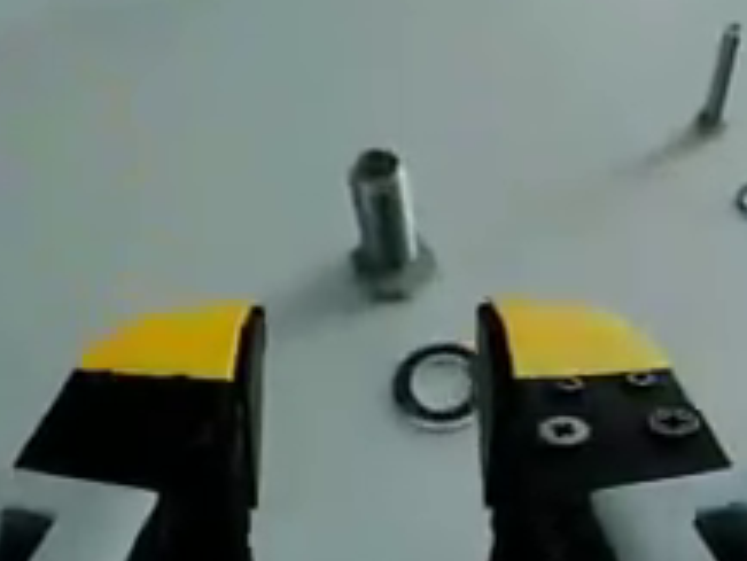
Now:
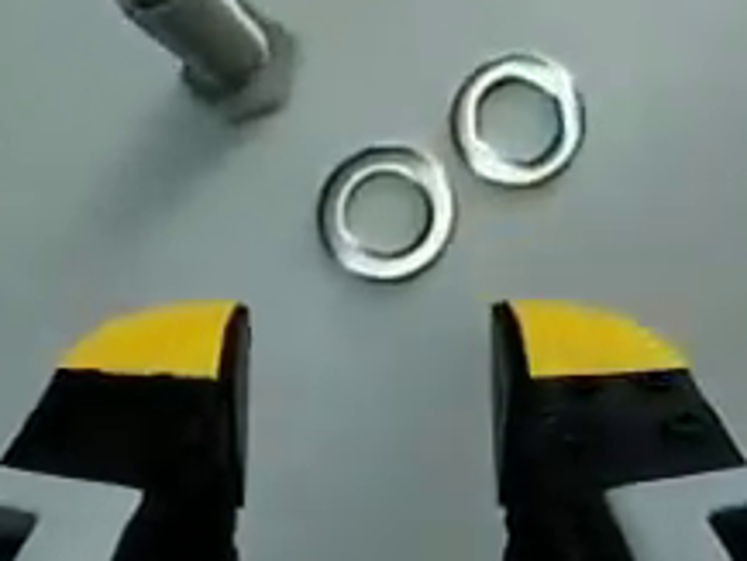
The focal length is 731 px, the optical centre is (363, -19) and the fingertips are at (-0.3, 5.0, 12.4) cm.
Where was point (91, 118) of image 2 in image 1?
[267, 259]
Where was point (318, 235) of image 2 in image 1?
[395, 388]
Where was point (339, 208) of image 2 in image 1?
[415, 374]
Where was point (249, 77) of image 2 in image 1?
[401, 266]
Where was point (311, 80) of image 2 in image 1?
[434, 292]
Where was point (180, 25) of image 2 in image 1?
[379, 202]
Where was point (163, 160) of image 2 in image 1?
[313, 300]
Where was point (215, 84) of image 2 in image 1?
[376, 261]
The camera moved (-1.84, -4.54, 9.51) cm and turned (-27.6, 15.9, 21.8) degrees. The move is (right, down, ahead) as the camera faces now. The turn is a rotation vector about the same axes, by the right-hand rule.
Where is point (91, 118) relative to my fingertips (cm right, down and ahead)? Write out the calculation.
In image 1: (267, 259)
Lens distortion: too large to triangulate
Depth ≈ 21.0 cm
Right of the camera ≈ -8.3 cm
Down from the camera ≈ 4.2 cm
From the fingertips = (right, down, depth) - fingertips = (-8.3, 4.2, 21.0) - (-0.3, 5.0, 12.4) = (-8.0, -0.8, 8.6) cm
Between the fingers? no
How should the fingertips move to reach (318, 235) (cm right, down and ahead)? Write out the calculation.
In image 1: (395, 388)
Lens distortion: too large to triangulate
Depth ≈ 18.7 cm
Right of the camera ≈ -1.2 cm
Down from the camera ≈ 6.8 cm
From the fingertips = (right, down, depth) - fingertips = (-1.2, 6.8, 18.7) - (-0.3, 5.0, 12.4) = (-0.9, 1.8, 6.3) cm
Between the fingers? no
